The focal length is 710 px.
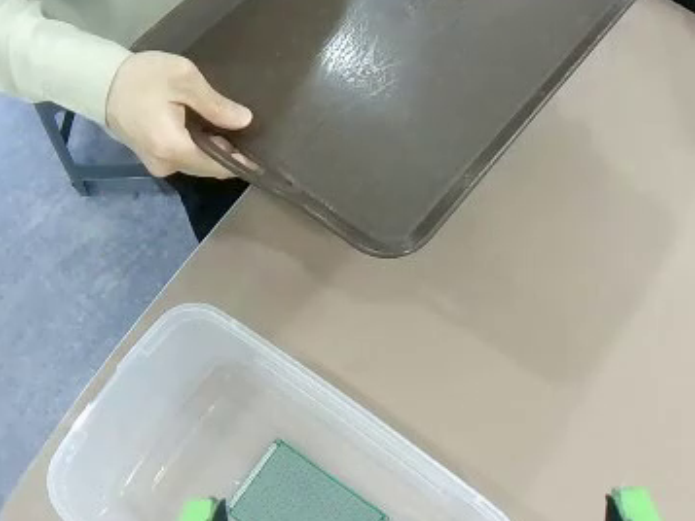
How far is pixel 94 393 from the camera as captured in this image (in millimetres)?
618

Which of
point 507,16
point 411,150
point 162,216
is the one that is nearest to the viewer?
point 411,150

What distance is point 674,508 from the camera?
0.545 m

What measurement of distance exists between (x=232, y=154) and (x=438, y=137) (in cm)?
15.0

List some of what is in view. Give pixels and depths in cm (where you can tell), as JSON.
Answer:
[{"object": "clear box", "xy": [468, 502]}, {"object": "tray", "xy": [398, 32], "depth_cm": 55.0}]

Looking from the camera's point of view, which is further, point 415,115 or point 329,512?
point 329,512

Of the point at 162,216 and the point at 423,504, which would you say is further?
the point at 162,216

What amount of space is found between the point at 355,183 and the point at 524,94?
0.493 ft

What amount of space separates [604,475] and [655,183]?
299 mm

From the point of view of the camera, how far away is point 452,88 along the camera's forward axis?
524mm

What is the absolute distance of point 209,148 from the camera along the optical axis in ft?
1.567

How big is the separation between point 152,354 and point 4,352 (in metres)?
1.233

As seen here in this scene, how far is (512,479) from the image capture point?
1.858ft

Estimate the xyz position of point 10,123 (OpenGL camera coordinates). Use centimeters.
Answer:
(-94.3, 38.5, -178.6)

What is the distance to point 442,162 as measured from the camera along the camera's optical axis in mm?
500

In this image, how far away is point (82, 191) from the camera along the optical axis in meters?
1.679

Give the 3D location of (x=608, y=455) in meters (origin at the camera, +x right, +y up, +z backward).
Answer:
(0.226, -0.171, -0.568)

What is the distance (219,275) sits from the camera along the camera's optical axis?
2.139 ft
